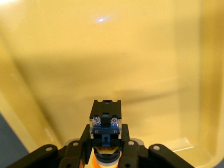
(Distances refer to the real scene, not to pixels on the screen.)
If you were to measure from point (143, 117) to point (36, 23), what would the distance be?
0.180m

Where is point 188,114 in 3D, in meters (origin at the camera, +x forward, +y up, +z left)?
(0.217, -0.046, -0.115)

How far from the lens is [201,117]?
0.220m

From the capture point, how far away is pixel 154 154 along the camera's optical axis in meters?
0.102

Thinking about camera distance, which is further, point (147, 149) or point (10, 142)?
point (10, 142)

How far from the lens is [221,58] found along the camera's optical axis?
16.3 cm

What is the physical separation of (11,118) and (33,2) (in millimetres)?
127

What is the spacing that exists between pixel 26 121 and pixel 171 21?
0.672ft

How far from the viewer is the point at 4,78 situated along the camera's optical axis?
0.516 feet

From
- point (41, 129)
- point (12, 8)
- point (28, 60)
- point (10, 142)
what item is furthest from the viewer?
point (10, 142)

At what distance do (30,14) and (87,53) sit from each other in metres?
0.069

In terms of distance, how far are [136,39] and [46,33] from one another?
99mm

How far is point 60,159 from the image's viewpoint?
0.349 ft

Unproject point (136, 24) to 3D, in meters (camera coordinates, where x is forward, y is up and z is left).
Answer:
(0.159, 0.065, -0.027)

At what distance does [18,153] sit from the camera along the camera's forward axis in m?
0.235

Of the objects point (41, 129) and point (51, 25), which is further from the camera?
point (41, 129)

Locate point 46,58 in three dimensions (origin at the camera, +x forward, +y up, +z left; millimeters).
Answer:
(168, 29, 75)

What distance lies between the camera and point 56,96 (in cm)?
19.1

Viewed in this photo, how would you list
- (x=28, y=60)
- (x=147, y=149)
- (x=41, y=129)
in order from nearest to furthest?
(x=147, y=149), (x=28, y=60), (x=41, y=129)

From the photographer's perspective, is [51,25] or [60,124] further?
[60,124]

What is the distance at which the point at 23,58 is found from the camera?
16.7 cm

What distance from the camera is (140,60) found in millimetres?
176
